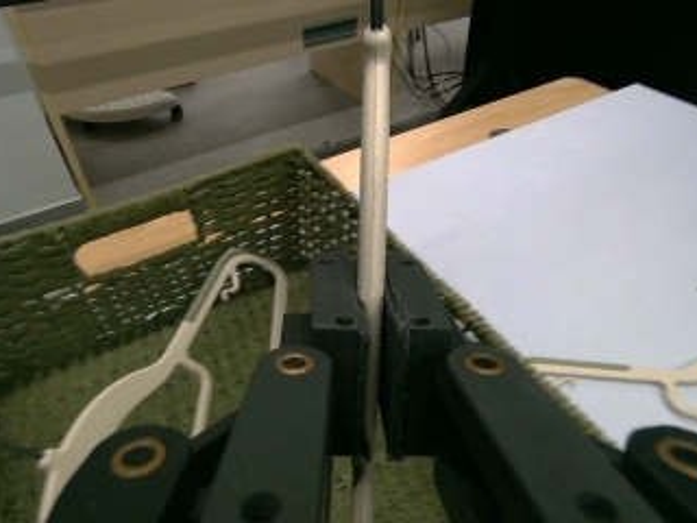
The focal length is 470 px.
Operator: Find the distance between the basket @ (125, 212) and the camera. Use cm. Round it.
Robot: 29
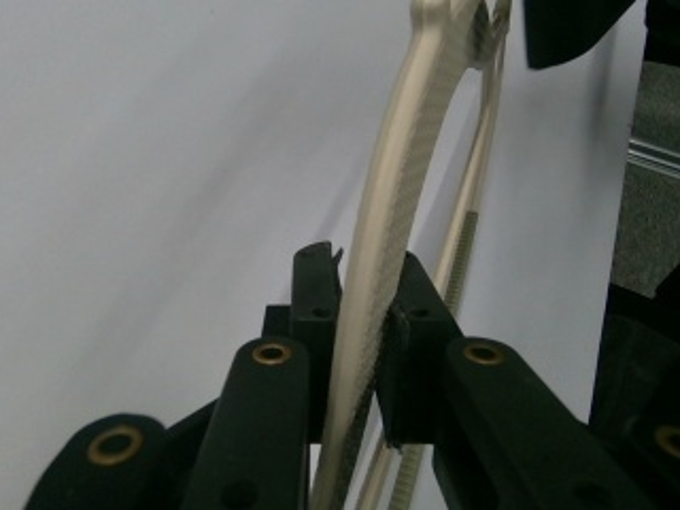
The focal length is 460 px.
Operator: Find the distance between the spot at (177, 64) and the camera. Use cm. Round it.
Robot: 28
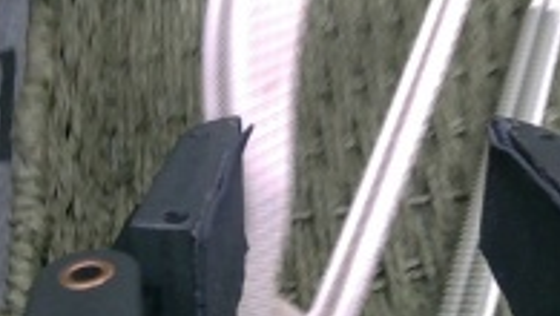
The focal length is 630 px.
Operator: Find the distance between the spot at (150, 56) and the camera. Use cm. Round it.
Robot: 23
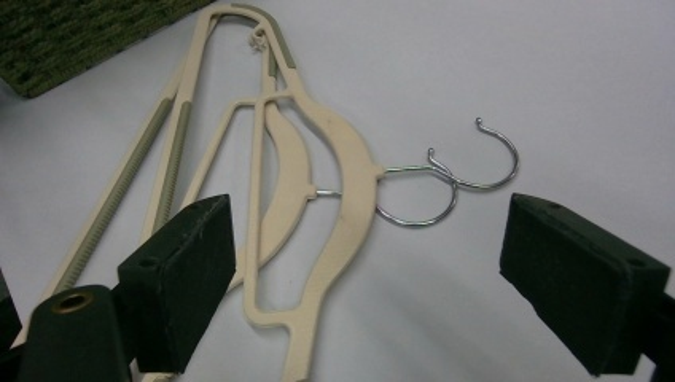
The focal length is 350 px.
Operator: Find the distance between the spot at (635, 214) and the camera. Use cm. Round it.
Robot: 17
